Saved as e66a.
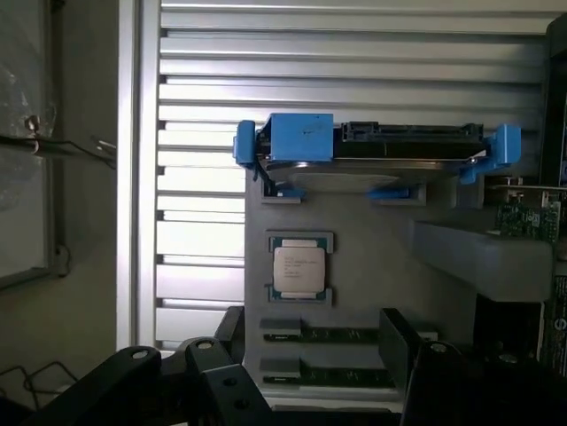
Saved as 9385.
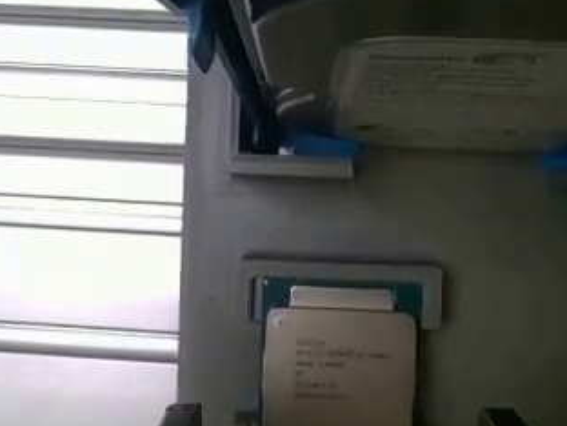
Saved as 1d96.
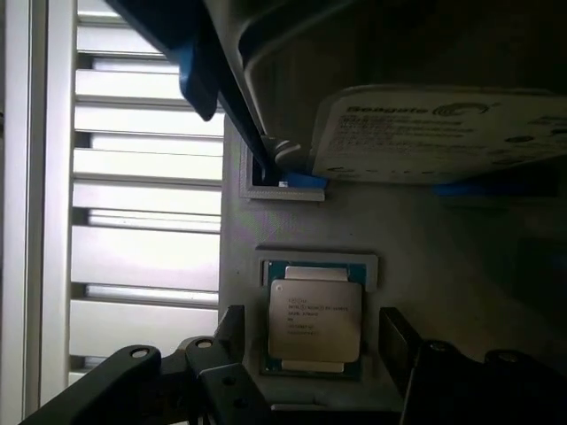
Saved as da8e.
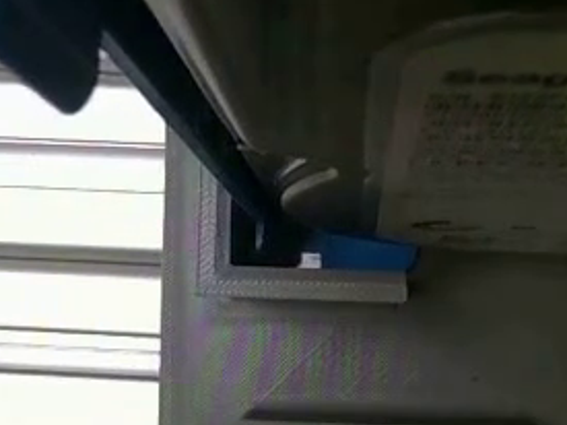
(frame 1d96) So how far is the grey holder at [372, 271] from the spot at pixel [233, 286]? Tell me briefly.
~0.067 m
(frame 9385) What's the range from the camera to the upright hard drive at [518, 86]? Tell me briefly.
0.114 m or so.
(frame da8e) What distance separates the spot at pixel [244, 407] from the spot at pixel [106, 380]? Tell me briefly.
approx 0.032 m
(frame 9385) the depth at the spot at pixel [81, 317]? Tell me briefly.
Depth: 0.221 m.
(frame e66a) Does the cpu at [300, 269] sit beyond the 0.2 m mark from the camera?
Yes.
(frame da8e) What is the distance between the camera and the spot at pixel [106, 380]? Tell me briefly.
0.172 m.
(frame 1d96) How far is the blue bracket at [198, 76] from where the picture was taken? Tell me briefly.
Roughly 0.043 m.
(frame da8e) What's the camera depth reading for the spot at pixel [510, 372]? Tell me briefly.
Approximately 0.157 m.
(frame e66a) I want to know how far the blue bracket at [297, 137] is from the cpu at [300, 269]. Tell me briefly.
I get 0.162 m.
